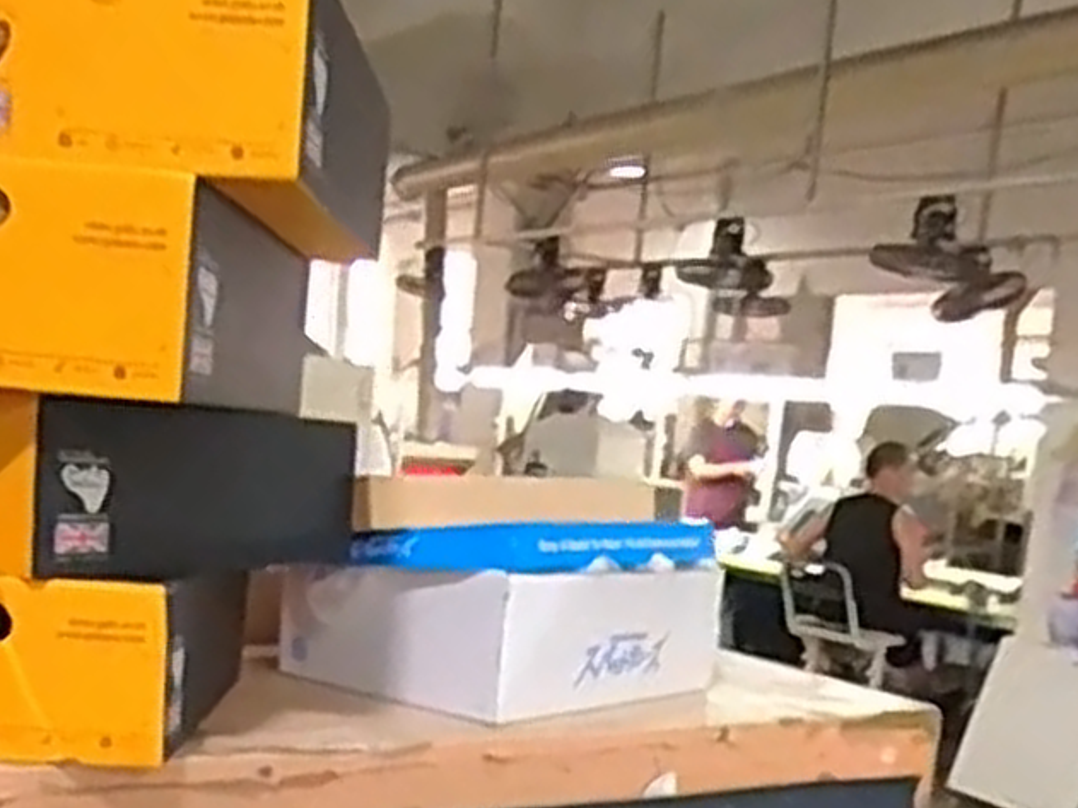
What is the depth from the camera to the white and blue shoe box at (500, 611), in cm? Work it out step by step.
Edges: (279, 622), (721, 622)
Actual span parallel to the image plane ≈ 37.7 cm
Span in the image = 721 - 279 = 442 px
Focal length ≈ 1340 px
Depth = focal length * actual span / span in the image = 1340 * 37.7 / 442 = 114.3 cm
